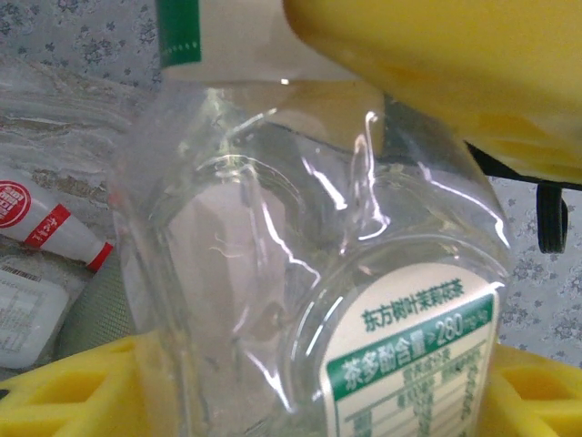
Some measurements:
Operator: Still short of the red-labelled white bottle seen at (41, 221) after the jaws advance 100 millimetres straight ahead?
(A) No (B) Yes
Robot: B
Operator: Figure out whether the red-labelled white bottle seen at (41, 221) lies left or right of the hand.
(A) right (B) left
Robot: B
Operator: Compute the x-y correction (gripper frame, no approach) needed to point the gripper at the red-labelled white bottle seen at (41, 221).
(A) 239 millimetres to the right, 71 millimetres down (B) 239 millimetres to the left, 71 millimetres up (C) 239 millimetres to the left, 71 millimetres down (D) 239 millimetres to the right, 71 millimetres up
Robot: C
